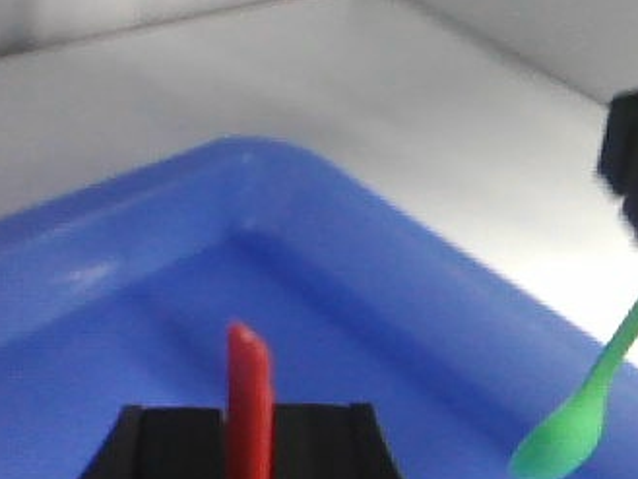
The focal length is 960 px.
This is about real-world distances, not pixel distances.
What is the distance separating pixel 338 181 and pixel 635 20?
0.287 meters

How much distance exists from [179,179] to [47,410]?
0.101 metres

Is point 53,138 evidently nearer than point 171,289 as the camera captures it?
No

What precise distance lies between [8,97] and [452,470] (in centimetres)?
24.6

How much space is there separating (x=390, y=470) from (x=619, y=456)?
0.237 m

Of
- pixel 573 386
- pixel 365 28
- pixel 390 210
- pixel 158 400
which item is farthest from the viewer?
pixel 365 28

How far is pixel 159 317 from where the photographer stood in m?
0.321

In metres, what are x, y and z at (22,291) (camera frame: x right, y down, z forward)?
(-0.092, 0.016, 0.292)

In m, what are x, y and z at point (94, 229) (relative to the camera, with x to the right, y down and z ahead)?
(-0.074, -0.003, 0.310)

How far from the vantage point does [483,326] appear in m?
0.335

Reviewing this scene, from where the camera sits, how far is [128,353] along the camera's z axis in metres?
0.302

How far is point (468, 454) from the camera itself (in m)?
0.313

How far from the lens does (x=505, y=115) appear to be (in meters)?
0.543

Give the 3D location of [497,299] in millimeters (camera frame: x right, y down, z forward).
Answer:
(61, 21, 336)

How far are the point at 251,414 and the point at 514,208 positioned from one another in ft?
1.263

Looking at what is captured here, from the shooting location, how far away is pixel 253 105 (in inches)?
18.47

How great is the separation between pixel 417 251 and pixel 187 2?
257 millimetres

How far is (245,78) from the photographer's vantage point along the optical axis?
0.490 meters

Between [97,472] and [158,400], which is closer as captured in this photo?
[97,472]

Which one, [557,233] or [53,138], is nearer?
[53,138]

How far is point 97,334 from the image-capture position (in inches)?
12.00

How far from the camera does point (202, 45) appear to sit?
0.505 meters

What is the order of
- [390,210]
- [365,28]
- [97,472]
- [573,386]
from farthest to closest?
[365,28] → [390,210] → [573,386] → [97,472]
